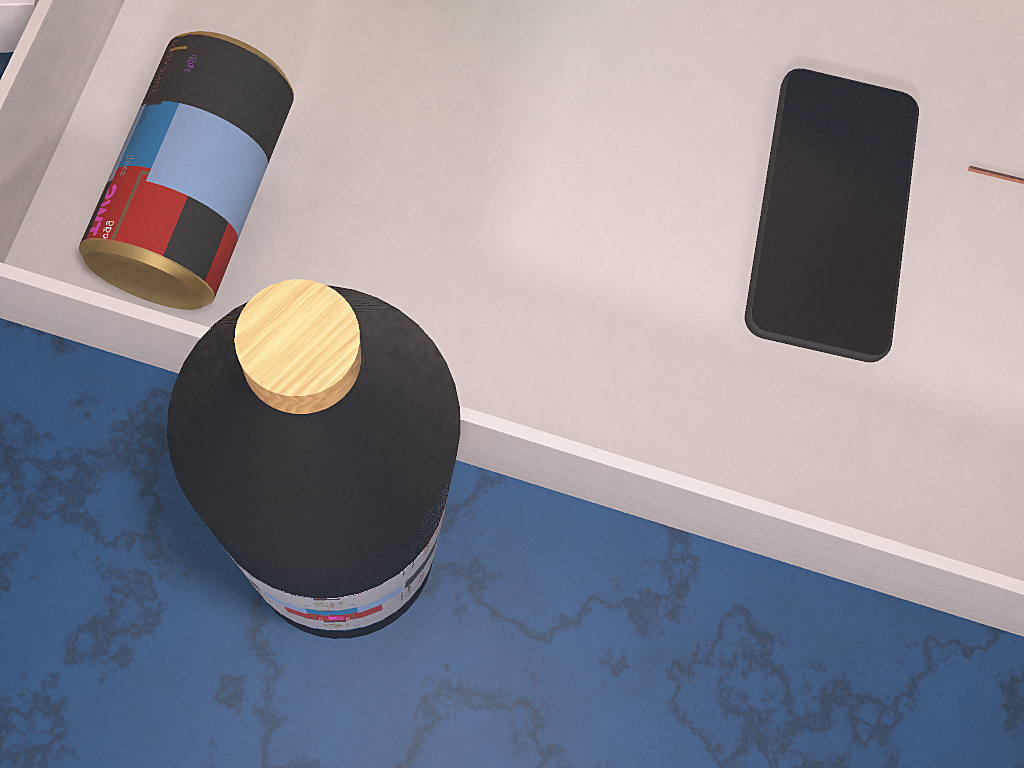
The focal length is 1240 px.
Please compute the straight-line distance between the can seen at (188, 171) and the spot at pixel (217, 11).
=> 143 mm.
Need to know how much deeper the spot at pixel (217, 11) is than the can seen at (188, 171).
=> 98 mm.
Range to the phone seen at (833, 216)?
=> 661 mm.
